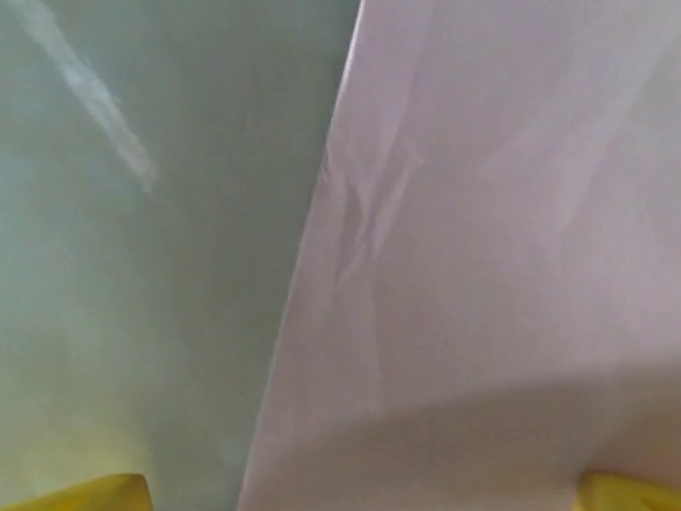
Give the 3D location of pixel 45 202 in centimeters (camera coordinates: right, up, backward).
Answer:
(-3.7, 0.7, -8.0)

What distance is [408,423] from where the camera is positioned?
0.09 m

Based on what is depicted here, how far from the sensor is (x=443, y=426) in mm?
90

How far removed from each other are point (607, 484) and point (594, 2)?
61 mm

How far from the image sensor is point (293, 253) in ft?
0.27

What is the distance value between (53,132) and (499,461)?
75 mm

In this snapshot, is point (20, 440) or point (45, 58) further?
point (20, 440)

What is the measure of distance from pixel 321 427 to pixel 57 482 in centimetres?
4.3

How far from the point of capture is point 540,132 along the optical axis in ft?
0.24

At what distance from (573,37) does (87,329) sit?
0.235 feet

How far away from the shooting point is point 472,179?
0.08 meters

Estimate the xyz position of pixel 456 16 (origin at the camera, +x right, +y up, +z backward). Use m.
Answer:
(0.013, 0.026, -0.070)

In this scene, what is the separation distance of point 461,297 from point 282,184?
27 millimetres

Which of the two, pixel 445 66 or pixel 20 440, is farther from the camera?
pixel 20 440

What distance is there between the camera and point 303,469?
9.4 cm

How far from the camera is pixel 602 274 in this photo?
80mm

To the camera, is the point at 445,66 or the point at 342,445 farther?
the point at 342,445

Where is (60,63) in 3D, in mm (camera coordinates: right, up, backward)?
(-32, 22, -74)

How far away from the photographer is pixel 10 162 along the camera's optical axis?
0.08 m

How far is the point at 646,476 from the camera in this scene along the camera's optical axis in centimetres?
9.1
